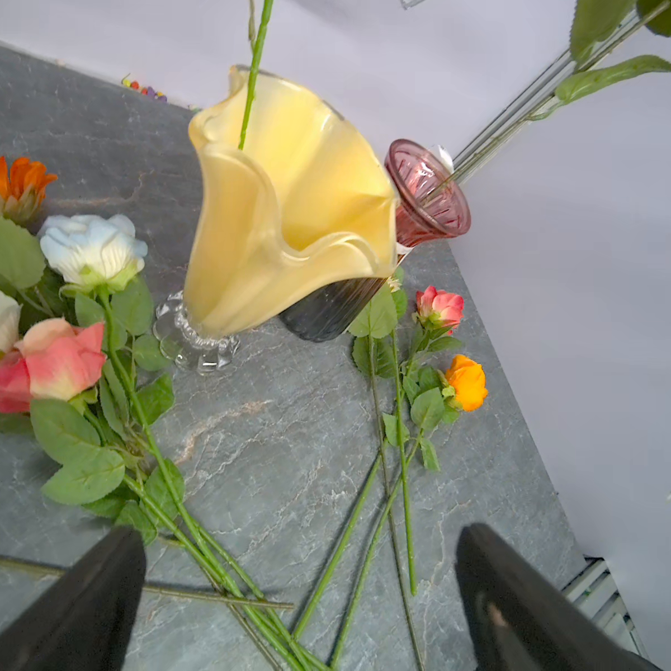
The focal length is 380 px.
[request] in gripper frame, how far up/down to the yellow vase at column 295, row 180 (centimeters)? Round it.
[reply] It's 5 centimeters up.
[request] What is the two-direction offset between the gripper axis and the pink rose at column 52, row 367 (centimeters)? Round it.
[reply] It's 17 centimeters to the left and 5 centimeters down.
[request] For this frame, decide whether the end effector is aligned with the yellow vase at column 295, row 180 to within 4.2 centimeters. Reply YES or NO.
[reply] NO
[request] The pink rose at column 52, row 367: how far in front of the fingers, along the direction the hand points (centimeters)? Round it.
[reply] I'd say 16 centimeters.
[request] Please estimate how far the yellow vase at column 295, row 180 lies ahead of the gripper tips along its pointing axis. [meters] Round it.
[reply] 0.25 meters.
